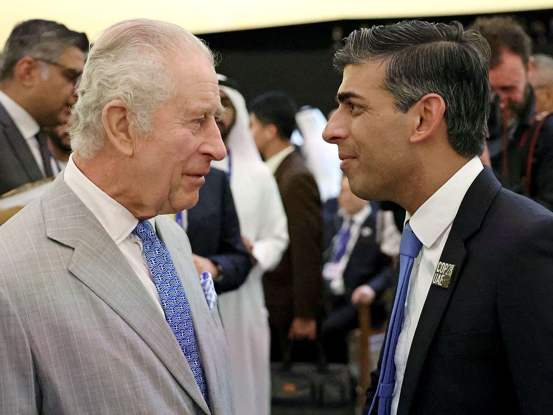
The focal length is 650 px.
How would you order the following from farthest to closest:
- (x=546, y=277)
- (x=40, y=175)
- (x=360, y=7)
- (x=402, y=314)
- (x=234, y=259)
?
(x=360, y=7), (x=234, y=259), (x=40, y=175), (x=402, y=314), (x=546, y=277)

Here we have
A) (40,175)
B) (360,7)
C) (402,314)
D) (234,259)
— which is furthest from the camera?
(360,7)

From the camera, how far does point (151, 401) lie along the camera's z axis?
4.50ft

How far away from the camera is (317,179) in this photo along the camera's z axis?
633cm

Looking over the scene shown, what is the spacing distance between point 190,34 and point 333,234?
14.1 ft

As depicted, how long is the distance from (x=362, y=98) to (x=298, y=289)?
279 centimetres

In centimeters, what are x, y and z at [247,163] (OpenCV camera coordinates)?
(-17, -25, 371)

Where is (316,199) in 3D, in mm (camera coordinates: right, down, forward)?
(277, -53, 4485)

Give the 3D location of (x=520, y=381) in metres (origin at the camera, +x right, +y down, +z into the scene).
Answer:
(0.52, 0.37, 1.39)

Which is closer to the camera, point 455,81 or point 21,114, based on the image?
point 455,81

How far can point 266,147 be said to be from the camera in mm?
4697

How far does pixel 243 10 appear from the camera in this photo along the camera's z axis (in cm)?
417

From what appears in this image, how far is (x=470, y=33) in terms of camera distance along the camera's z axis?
1792 mm

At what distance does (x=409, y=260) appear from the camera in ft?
5.63

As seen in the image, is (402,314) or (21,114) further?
(21,114)

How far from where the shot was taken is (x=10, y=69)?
259cm

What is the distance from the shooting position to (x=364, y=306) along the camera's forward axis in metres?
4.23

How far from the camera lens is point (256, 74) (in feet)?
15.2

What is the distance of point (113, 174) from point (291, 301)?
317cm

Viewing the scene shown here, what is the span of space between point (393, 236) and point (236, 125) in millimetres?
1725

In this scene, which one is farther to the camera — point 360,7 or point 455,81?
point 360,7

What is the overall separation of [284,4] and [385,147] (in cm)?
280

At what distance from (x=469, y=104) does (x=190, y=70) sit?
735 mm
